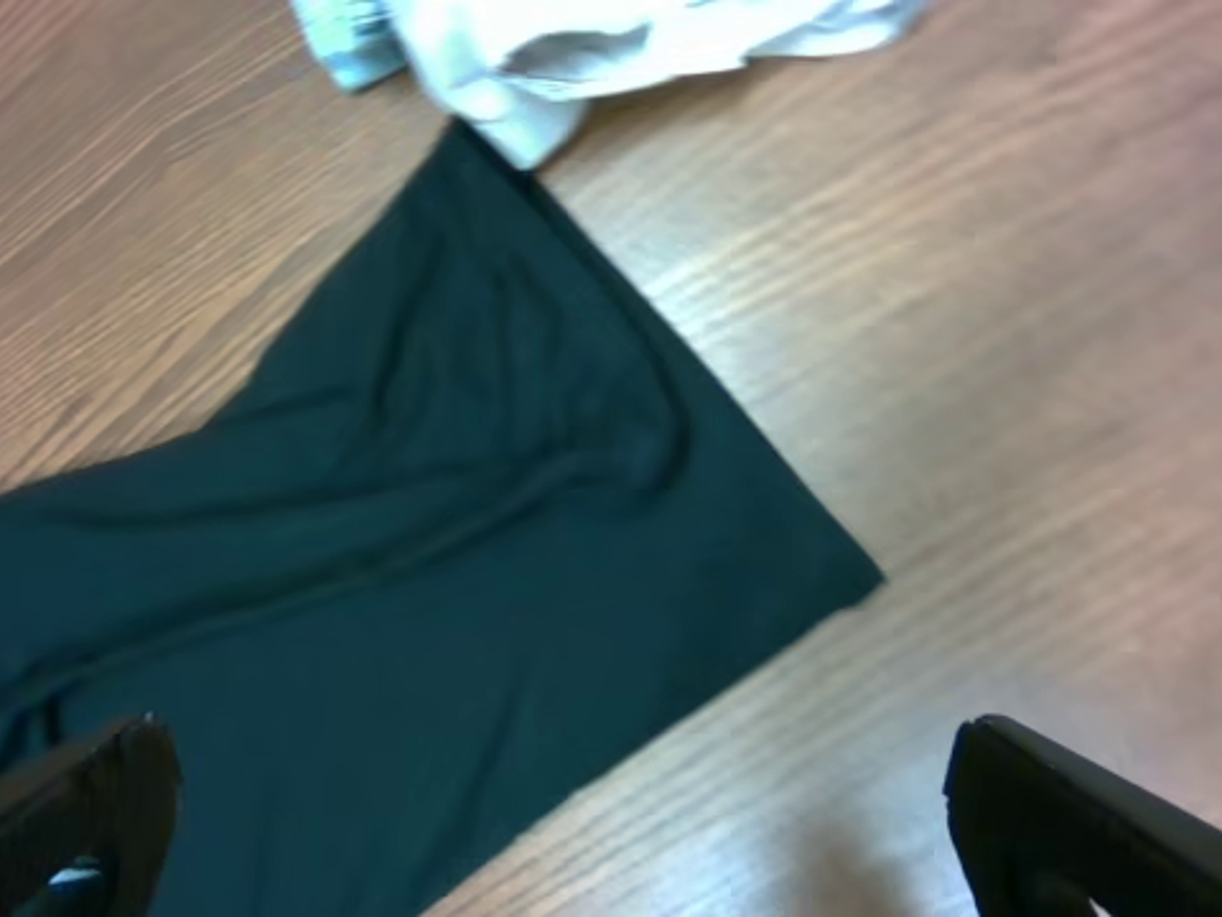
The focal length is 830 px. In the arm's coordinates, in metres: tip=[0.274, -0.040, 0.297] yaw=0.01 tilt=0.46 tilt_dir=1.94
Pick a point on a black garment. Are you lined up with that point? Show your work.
Black garment: at (479, 543)
Going straight down, the gripper lands at: (671, 532)
Error right in the picture: about -0.095 m
Error up in the picture: about -0.008 m
Picture right, in the arm's axes = (cos(yaw), sin(yaw)) = (cos(0.01), sin(0.01)) = (1.000, 0.010)
Picture up, in the arm's axes = (-sin(yaw), cos(yaw)) = (-0.010, 1.000)
Move = error right * picture right + error up * picture up = -0.095 * (1.000, 0.010) + (-0.008) * (-0.010, 1.000) = (-0.095, -0.009) m
Target = tip + move = (0.274, -0.040) + (-0.095, -0.009) = (0.179, -0.049) m
Length of the move = sqrt((-0.095)^2 + (-0.009)^2) = 0.095 m
Lined up (within 0.02 m)? 0.095 >= 0.02, so no
